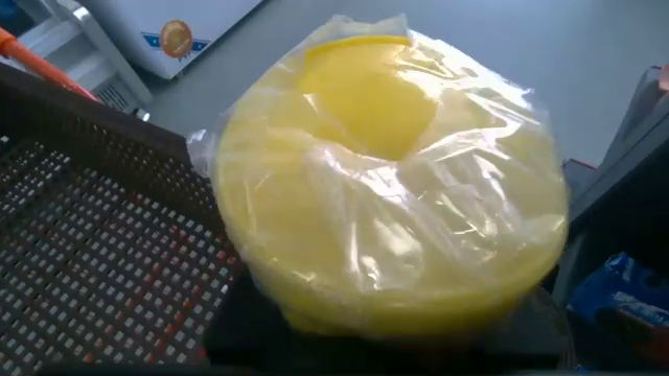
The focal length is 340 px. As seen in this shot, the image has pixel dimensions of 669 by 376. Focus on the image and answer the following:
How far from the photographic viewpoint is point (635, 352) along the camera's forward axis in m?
0.445

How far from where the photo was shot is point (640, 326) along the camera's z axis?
1.428 ft

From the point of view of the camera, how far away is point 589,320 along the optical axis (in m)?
0.478

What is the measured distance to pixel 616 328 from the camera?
45.7 centimetres

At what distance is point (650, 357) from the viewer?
1.426 ft
